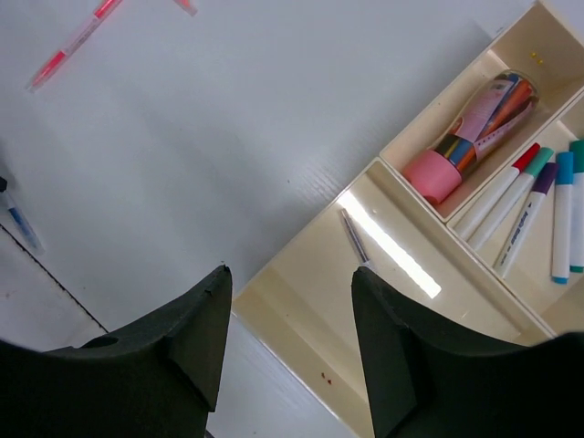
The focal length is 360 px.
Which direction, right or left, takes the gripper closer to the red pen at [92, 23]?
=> Left.
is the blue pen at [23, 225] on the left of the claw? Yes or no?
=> Yes.
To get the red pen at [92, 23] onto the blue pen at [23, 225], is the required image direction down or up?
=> Down.
